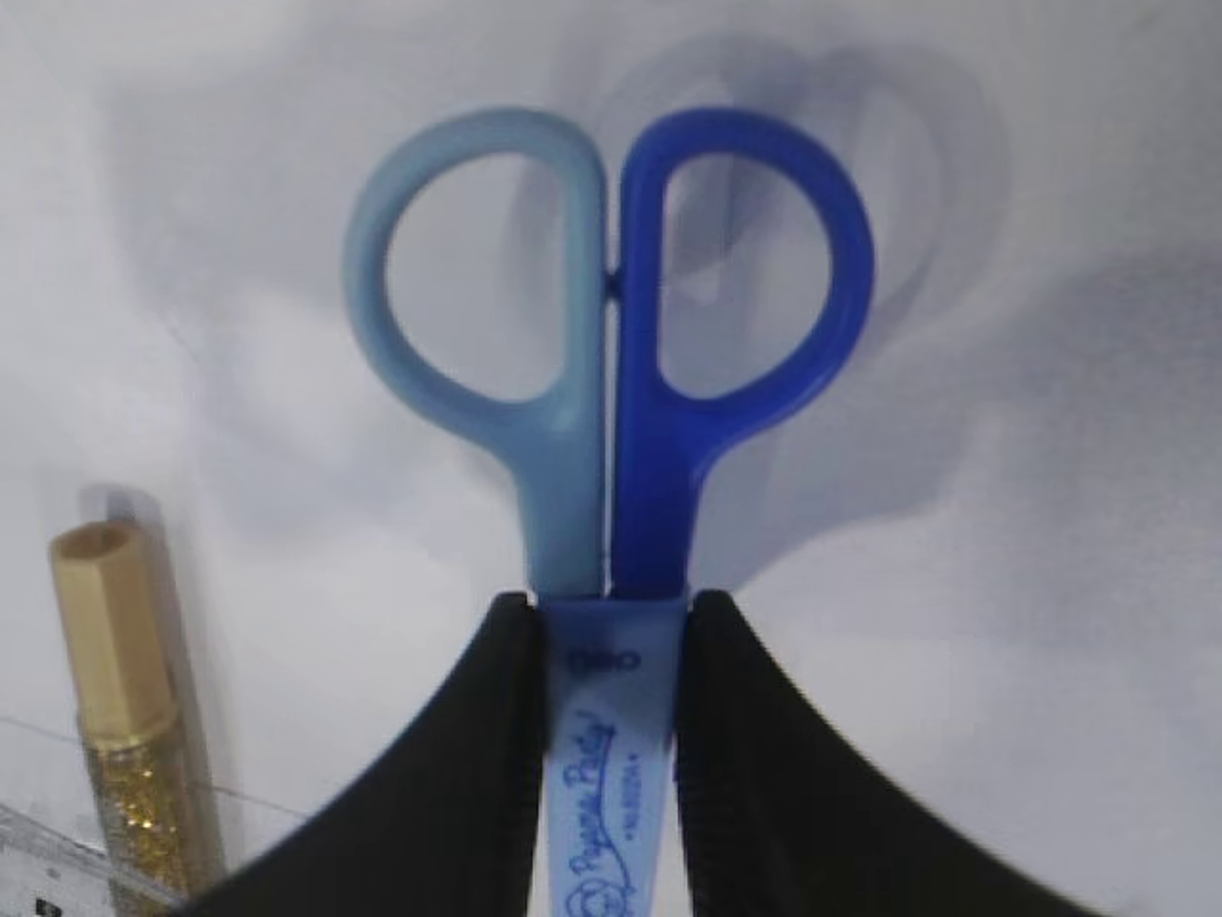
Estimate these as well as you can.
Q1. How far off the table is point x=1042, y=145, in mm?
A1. 0

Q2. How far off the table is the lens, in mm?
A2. 110

